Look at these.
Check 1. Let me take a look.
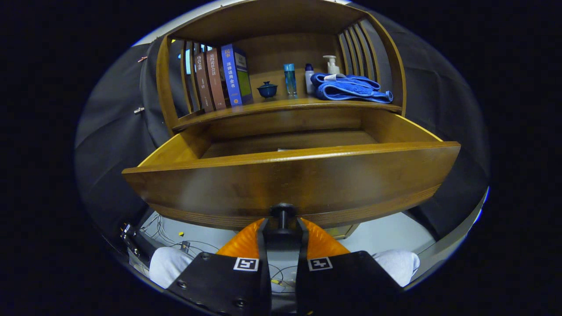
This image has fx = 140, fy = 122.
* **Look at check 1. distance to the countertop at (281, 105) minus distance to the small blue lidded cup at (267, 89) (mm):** -167
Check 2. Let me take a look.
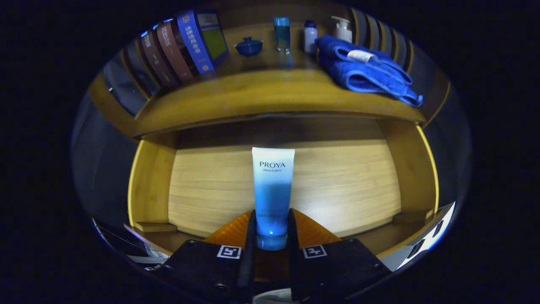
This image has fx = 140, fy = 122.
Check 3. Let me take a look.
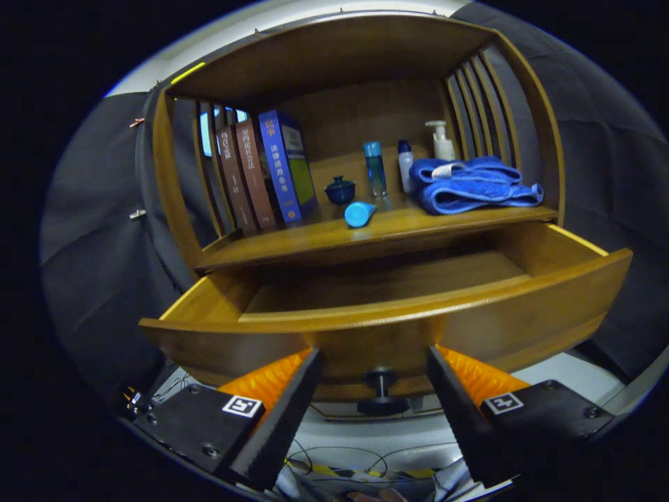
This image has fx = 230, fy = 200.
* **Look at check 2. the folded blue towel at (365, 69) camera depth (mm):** 110
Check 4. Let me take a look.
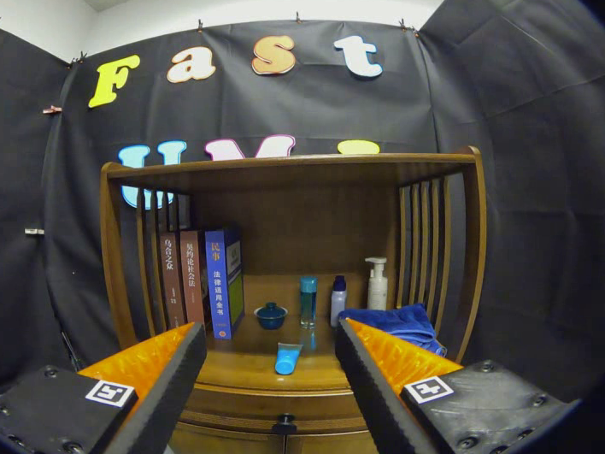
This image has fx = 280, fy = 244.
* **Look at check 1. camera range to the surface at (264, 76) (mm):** 482
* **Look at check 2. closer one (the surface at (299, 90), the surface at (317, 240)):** surface at (317, 240)
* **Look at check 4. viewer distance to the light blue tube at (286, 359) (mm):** 435
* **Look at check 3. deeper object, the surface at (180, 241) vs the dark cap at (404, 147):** dark cap at (404, 147)
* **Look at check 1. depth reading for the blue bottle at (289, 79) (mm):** 413
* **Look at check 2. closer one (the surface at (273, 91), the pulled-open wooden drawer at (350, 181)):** surface at (273, 91)
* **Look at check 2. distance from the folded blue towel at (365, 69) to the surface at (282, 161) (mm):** 173
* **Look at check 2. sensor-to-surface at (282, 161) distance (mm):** 117
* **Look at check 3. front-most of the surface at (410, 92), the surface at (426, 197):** surface at (426, 197)
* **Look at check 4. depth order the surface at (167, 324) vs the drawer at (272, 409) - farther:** surface at (167, 324)
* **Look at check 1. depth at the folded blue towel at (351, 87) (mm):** 246
